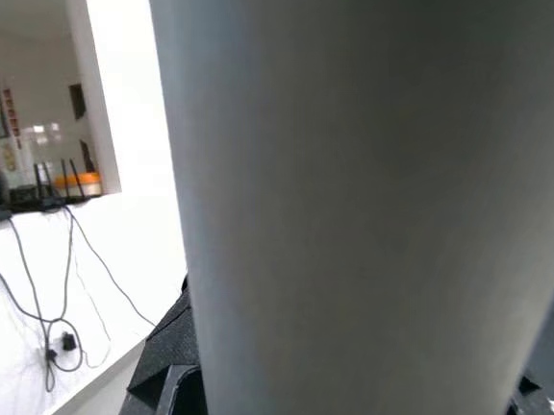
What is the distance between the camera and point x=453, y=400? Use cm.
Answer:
5.6 centimeters
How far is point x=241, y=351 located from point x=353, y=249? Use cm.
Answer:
2.2 centimeters
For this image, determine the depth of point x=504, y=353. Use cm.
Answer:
5.4 centimeters
